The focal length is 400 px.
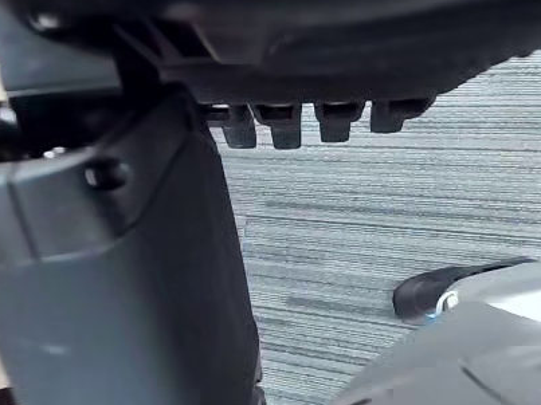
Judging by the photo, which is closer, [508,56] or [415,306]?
[508,56]

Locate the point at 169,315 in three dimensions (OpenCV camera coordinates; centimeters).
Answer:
(-1.5, 1.7, 6.3)

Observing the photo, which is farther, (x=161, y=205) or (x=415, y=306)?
(x=415, y=306)

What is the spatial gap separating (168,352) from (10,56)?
0.047 meters

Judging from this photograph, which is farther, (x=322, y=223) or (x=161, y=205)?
(x=322, y=223)

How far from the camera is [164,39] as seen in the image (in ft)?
0.183

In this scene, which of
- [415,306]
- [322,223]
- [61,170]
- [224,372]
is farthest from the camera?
[322,223]

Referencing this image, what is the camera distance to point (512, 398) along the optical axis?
0.067 meters

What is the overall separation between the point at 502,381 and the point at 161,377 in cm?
6.1

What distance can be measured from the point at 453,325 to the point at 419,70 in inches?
3.58

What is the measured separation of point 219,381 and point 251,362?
0.044ft

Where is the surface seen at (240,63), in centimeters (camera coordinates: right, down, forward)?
(-0.4, -2.1, 6.1)

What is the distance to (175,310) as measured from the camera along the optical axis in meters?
0.063

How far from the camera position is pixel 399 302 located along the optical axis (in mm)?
534

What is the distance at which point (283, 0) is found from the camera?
48 millimetres

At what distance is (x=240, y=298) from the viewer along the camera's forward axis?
0.268 ft

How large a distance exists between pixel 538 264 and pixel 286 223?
33.7 centimetres

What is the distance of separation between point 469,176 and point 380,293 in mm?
202

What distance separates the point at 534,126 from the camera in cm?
52.4

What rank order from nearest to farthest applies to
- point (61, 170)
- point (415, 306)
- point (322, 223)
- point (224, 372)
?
1. point (61, 170)
2. point (224, 372)
3. point (415, 306)
4. point (322, 223)

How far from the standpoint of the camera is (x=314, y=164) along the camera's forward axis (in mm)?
613

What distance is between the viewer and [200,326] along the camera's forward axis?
0.068m

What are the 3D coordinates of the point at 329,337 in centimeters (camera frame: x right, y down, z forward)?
(8.5, 19.2, 57.2)
